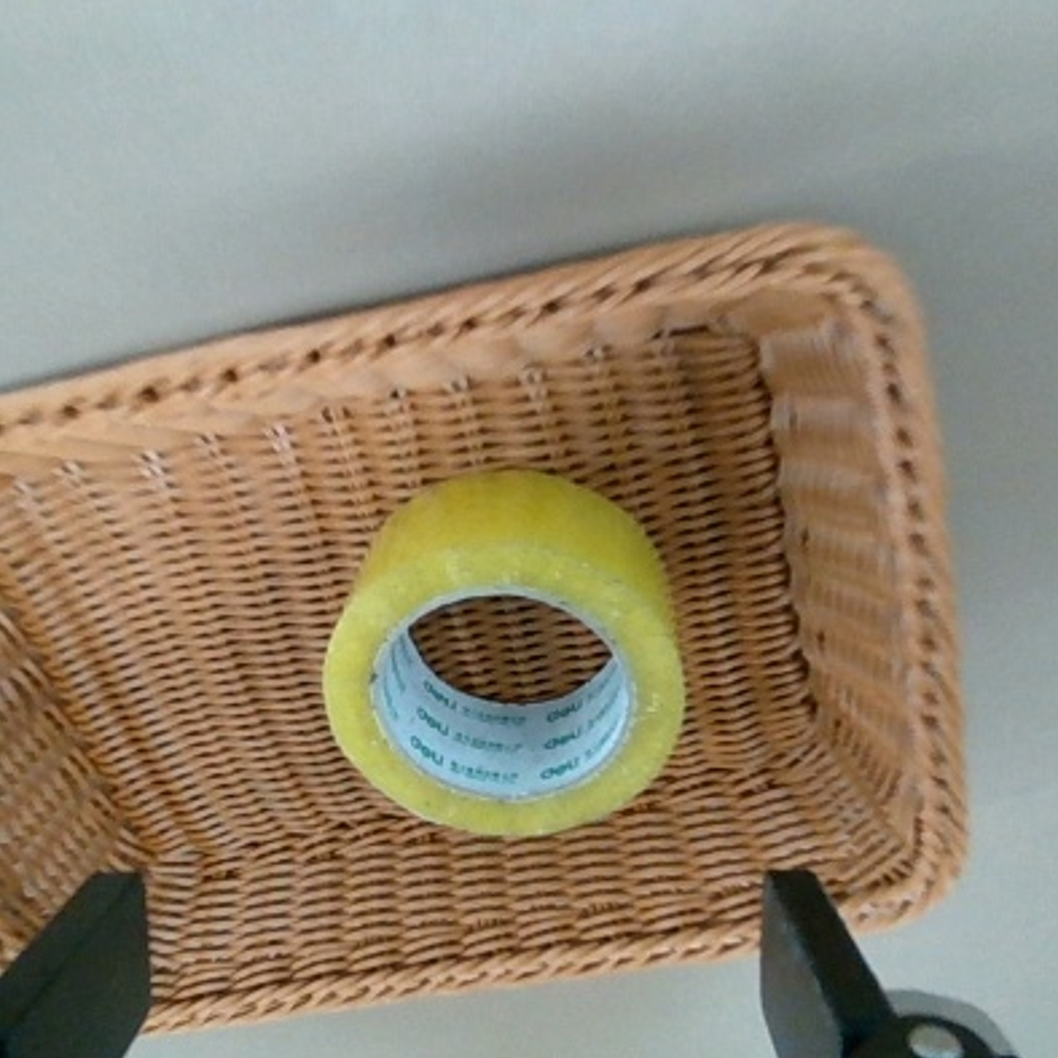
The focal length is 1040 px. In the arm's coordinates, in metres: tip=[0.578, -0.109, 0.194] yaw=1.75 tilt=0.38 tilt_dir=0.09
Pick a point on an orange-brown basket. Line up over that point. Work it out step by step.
Orange-brown basket: at (52, 602)
Spot straight below the gripper: (511, 425)
Offset right in the picture ≈ -0.163 m
Offset up in the picture ≈ -0.065 m
Picture right, in the arm's axes = (cos(yaw), sin(yaw)) = (cos(1.75), sin(1.75)) = (-0.178, 0.984)
Picture up, in the arm's axes = (-sin(yaw), cos(yaw)) = (-0.984, -0.178)
Move = offset right × picture right + offset up × picture up = -0.163 × (-0.178, 0.984) + (-0.065) × (-0.984, -0.178) = (0.093, -0.149) m
New position = tip + move = (0.578, -0.109) + (0.093, -0.149) = (0.671, -0.258) m
Distance to move = √(0.093² + (-0.149)²) = 0.176 m
Lined up before moving (within 0.02 m)? 0.176 ≥ 0.02, so no
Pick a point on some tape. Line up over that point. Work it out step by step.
Tape: at (476, 763)
Spot straight below the gripper: (511, 425)
Offset right in the picture ≈ -0.012 m
Offset up in the picture ≈ -0.098 m
Picture right, in the arm's axes = (cos(yaw), sin(yaw)) = (cos(1.75), sin(1.75)) = (-0.178, 0.984)
Picture up, in the arm's axes = (-sin(yaw), cos(yaw)) = (-0.984, -0.178)
Move = offset right × picture right + offset up × picture up = -0.012 × (-0.178, 0.984) + (-0.098) × (-0.984, -0.178) = (0.099, 0.006) m
New position = tip + move = (0.578, -0.109) + (0.099, 0.006) = (0.677, -0.103) m
Distance to move = √(0.099² + 0.006²) = 0.099 m
Lined up before moving (within 0.02 m)? 0.099 ≥ 0.02, so no
